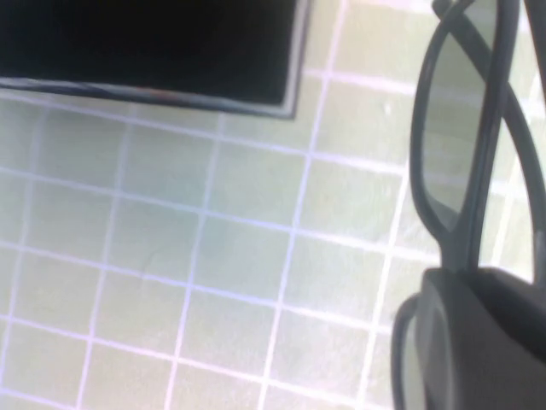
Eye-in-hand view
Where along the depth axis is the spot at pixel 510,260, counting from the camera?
About 24.6 cm.

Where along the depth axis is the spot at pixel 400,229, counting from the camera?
About 25.4 cm.

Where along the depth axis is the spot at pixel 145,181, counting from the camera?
About 26.9 cm.

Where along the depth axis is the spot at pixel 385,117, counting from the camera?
About 25.5 cm.

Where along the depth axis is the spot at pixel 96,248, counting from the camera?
About 27.3 cm.

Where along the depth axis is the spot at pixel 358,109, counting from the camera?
About 25.7 cm.

